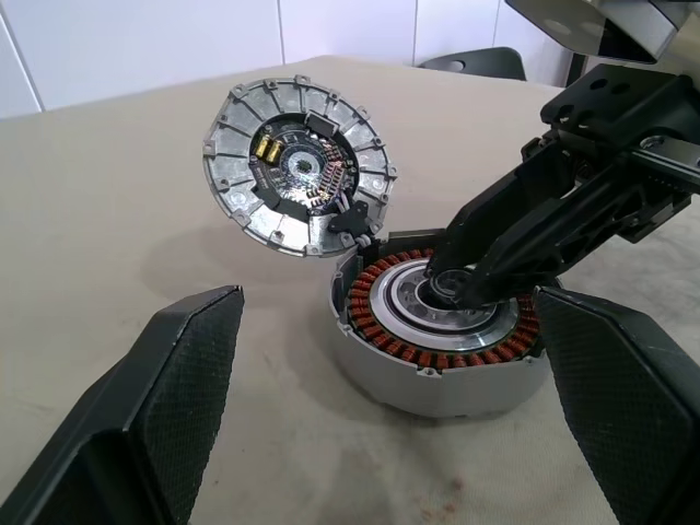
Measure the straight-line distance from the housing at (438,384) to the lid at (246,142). around 5.1 in
